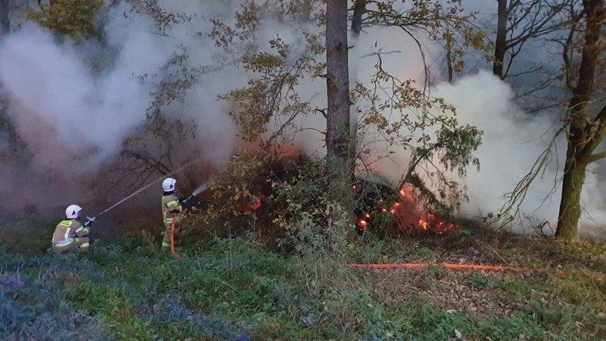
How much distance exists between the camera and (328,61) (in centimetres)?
946

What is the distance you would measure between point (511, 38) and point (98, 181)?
1179cm

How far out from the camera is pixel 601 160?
12.9 meters

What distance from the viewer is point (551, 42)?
13344 mm

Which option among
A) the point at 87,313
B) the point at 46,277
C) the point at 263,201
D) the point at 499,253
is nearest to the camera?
the point at 87,313

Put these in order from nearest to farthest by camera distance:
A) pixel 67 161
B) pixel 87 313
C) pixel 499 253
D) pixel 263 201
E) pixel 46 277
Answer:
pixel 87 313, pixel 46 277, pixel 499 253, pixel 263 201, pixel 67 161

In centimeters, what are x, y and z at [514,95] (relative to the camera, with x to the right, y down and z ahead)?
(557, -196, 1277)

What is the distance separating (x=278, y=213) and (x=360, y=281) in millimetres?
3126

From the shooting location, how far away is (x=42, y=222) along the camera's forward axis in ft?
39.2

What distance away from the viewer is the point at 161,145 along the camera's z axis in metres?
13.5

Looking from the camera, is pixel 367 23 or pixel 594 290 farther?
pixel 367 23

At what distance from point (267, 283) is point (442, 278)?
2.66 meters

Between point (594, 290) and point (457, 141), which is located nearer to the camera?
point (594, 290)

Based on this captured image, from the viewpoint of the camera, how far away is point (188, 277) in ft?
21.9

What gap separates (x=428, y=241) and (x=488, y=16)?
709 centimetres

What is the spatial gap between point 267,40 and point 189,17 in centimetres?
246

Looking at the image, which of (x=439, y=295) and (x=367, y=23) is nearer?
(x=439, y=295)

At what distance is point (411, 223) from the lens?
34.9ft

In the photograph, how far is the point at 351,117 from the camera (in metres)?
11.5

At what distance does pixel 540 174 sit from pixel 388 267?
7454mm

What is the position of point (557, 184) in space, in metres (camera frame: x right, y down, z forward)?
(6.39, 0.34, 12.17)

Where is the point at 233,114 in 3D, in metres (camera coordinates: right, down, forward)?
(-1.39, -1.11, 9.75)

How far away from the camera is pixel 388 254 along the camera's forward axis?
8484mm
